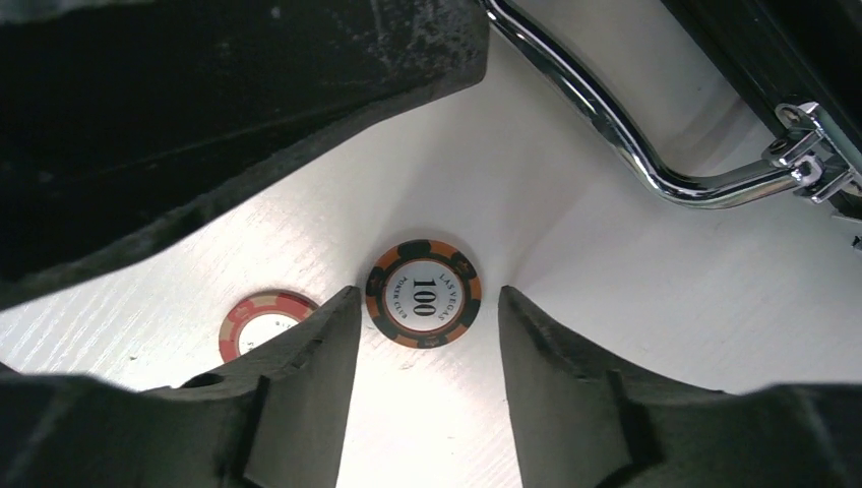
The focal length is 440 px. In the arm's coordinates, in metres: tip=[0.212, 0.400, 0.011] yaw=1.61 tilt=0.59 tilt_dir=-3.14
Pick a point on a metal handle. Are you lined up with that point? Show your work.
Metal handle: at (731, 188)
Going straight down, the gripper lands at: (429, 291)
Offset right in the image ≈ 0.087 m
Offset up in the image ≈ 0.039 m
Image right, in the arm's axes = (cos(yaw), sin(yaw)) = (cos(1.61), sin(1.61)) = (-0.039, 0.999)
Image up, in the arm's axes = (-sin(yaw), cos(yaw)) = (-0.999, -0.039)
Move = offset right × image right + offset up × image up = 0.087 × (-0.039, 0.999) + 0.039 × (-0.999, -0.039) = (-0.042, 0.085) m
Goal = tip + move = (0.212, 0.400) + (-0.042, 0.085) = (0.170, 0.485) m
Distance to move = √((-0.042)² + 0.085²) = 0.095 m
Lined up (within 0.02 m)? 0.095 ≥ 0.02, so no
